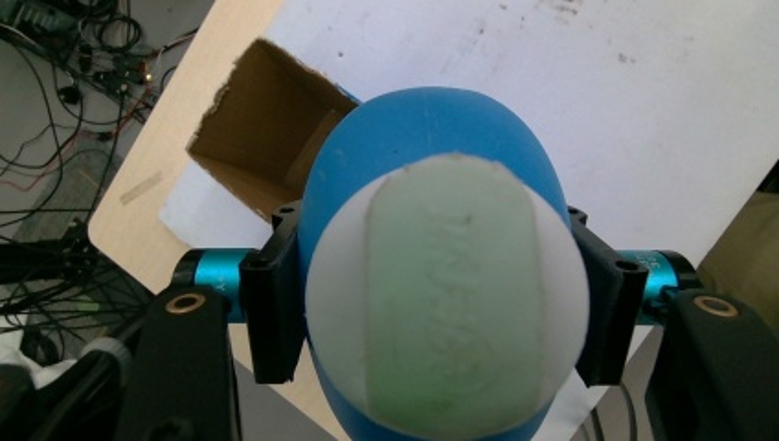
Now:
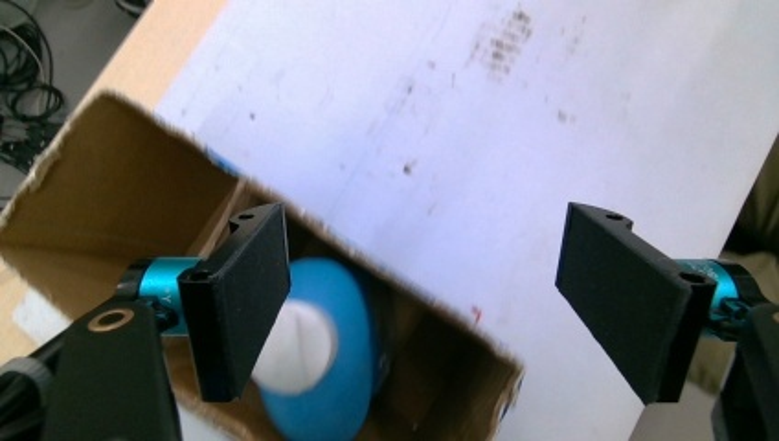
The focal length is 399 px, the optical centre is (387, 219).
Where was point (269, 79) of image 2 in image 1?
[355, 20]
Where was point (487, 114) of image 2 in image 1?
[552, 55]
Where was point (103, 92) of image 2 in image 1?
[258, 37]
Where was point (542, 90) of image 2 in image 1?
[606, 33]
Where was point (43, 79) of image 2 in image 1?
[122, 11]
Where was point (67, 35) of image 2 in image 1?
out of view
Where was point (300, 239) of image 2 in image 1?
hidden
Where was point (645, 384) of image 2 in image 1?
on the gripper
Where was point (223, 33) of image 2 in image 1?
out of view
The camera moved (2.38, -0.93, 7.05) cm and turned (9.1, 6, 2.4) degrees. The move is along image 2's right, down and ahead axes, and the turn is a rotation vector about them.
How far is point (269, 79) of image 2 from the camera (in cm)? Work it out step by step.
Same point in image 1: (355, 20)
Lens distortion: small
Corrected for the turn = (355, 20) rotated by (-9.1, -6, -2.4) degrees = (309, 94)
Shift in x = 309 - 269 = 40 px
Pixels from centre = 309 - 387 = -78 px
Depth = (focal length * move right - pixels from centre * move ahead) / shift = (399 * 2.38 - (-78) * 7.05) / 40 = (949.62 - (-549.9)) / 40 = 1499.52 / 40 = 37.5 cm
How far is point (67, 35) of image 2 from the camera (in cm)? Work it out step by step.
Same point in image 1: out of view, so can't triangulate
Depth ~ 118.9 cm
